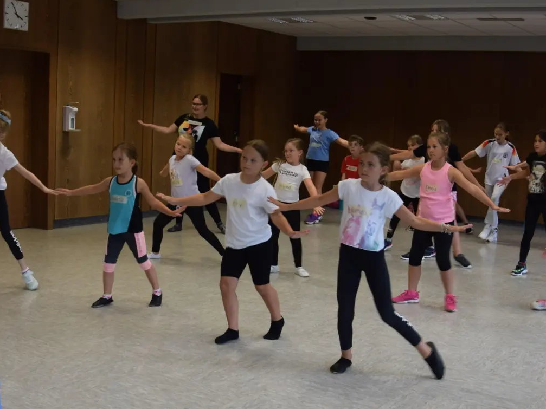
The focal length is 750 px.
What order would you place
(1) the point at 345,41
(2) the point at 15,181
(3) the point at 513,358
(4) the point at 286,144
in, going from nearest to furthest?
(3) the point at 513,358
(4) the point at 286,144
(2) the point at 15,181
(1) the point at 345,41

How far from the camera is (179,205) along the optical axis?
558cm

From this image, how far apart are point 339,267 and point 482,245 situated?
6.58 m

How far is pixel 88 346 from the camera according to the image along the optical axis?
16.6 ft

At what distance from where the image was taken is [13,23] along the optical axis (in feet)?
30.0

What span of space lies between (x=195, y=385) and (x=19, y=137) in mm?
6516

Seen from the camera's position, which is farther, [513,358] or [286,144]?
[286,144]

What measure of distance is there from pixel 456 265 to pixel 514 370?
3.88 metres

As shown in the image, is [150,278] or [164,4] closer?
[150,278]

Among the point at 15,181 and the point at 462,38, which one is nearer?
the point at 15,181

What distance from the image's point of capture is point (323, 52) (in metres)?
15.1

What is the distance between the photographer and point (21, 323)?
18.0ft

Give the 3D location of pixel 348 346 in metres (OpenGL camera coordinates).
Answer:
(0.48, -0.92, -4.89)

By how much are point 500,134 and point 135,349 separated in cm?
783

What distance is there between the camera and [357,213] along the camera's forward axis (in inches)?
185

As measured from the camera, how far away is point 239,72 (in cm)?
1334

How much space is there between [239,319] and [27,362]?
186cm

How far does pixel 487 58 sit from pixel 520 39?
780 mm

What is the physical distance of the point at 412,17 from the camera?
11.3 metres

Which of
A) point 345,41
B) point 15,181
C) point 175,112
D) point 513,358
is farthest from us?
point 345,41

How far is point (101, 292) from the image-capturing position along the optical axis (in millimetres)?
6623

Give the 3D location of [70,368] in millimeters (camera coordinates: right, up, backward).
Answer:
(-1261, -1021, -4594)

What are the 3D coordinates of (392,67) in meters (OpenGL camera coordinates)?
(2.27, 2.60, -14.55)
